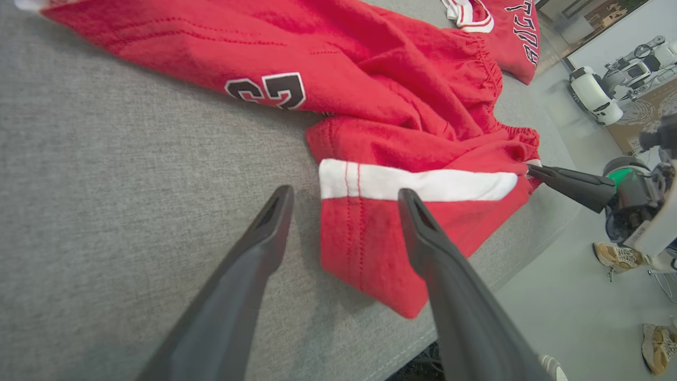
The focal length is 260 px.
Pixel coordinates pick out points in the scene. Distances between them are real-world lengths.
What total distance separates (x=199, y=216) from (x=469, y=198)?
0.126 meters

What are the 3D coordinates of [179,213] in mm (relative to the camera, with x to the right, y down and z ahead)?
(-63, 9, 102)

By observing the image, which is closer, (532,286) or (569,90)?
(532,286)

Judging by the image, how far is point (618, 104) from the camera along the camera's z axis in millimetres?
2227

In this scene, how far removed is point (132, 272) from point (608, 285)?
158.8 cm

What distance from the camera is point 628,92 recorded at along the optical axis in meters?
2.167

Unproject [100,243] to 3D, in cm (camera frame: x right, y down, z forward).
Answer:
(-8.2, 1.8, 8.8)

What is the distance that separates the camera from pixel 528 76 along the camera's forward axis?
0.402m

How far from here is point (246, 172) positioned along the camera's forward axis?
0.121m

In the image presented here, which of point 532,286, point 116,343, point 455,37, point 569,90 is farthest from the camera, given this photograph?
point 569,90

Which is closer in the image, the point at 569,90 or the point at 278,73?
the point at 278,73

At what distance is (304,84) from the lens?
116mm

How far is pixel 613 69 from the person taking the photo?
2262 millimetres

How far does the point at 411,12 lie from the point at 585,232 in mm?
1355

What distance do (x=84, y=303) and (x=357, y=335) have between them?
11.3cm

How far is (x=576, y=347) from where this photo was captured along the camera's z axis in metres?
0.776

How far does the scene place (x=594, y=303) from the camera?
3.057ft

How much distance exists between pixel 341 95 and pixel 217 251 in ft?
0.290

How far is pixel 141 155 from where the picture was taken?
0.328 ft

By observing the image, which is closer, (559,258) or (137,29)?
(137,29)

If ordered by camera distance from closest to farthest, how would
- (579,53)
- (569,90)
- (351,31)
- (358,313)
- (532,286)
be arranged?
(358,313), (351,31), (532,286), (569,90), (579,53)

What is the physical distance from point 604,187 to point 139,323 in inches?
13.77

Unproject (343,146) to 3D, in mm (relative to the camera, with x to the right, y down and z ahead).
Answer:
(2, -21, 127)
